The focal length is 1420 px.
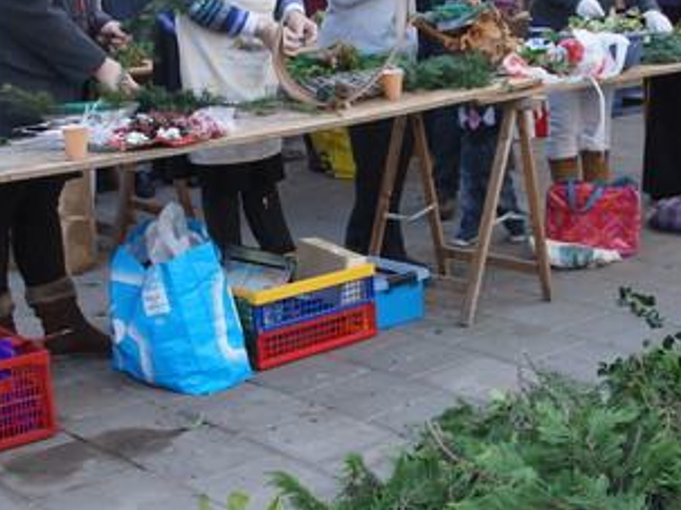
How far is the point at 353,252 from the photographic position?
555 cm

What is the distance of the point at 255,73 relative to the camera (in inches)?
199

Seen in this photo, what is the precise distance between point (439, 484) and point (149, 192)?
4.53 meters

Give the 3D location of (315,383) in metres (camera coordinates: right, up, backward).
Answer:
(-0.08, -0.43, -4.76)

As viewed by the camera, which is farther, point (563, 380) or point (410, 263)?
point (410, 263)

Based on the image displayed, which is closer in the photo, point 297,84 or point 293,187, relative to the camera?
point 297,84

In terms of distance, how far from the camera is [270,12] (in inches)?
202

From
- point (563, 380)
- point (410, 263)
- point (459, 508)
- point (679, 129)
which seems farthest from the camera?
point (679, 129)

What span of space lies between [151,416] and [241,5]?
4.87ft

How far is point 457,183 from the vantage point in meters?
7.08

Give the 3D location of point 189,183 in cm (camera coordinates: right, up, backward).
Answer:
(-84, 41, -808)

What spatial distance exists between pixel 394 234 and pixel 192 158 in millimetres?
1051

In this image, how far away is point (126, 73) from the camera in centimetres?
471

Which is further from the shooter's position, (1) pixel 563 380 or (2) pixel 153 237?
(2) pixel 153 237

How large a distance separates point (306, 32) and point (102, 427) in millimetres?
1652

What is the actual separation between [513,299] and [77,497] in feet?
7.37

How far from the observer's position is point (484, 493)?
3.36m

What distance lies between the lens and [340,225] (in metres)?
7.00

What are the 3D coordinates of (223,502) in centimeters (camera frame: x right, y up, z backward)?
(-31, -66, -386)

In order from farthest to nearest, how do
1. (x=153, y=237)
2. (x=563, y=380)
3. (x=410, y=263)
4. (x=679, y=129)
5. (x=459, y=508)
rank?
(x=679, y=129)
(x=410, y=263)
(x=153, y=237)
(x=563, y=380)
(x=459, y=508)

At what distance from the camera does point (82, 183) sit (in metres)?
6.45

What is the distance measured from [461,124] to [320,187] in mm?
1652

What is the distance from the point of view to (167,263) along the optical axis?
181 inches
